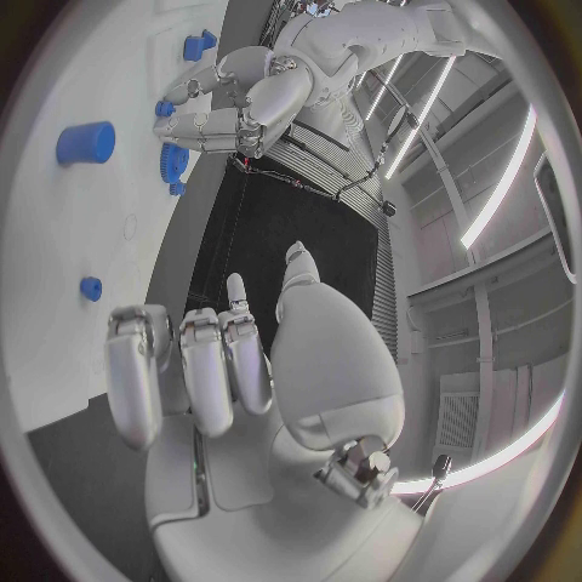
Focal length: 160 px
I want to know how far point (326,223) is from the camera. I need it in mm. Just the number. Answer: 1166
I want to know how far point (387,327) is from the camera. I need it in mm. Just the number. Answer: 1576
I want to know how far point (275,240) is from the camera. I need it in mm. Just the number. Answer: 1022
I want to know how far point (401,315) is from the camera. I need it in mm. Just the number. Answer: 1730
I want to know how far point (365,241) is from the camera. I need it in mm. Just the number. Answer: 1330
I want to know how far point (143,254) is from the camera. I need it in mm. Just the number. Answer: 164
